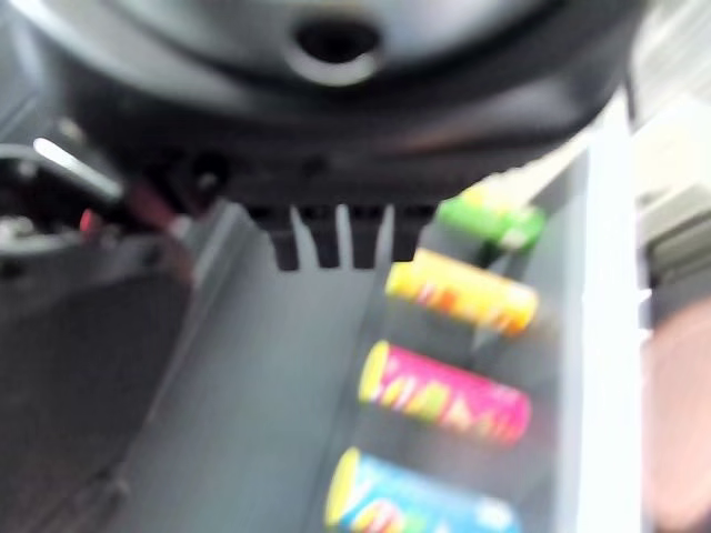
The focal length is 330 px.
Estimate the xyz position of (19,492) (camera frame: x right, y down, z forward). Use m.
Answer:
(-0.095, 0.061, 0.092)

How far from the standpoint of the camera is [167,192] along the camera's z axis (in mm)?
67

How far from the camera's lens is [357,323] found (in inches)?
21.71

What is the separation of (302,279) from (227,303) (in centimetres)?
12.6

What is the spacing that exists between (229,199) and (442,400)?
0.313 meters

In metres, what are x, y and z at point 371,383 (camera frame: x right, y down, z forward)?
(0.017, 0.106, 0.336)

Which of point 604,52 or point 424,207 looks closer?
point 604,52

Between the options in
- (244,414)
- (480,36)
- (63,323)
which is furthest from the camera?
(244,414)

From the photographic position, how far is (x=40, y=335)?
6.7 centimetres

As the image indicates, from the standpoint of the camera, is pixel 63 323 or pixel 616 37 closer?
pixel 616 37

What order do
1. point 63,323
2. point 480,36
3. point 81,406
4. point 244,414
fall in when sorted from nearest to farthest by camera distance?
point 480,36, point 63,323, point 81,406, point 244,414

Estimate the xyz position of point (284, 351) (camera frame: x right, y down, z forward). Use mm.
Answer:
(-106, 112, 508)

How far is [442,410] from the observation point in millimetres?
329

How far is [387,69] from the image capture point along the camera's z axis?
0.045 metres

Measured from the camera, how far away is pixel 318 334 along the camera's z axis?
53.5cm

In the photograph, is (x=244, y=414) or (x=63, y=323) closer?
(x=63, y=323)

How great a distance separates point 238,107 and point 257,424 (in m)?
0.492

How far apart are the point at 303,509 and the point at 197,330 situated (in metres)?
0.277

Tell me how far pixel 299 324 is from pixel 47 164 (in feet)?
1.570

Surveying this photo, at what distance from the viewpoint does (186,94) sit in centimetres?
4.5

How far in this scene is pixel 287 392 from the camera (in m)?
0.493

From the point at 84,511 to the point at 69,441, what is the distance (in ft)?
0.167

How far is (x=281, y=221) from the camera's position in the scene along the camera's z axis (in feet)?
0.351
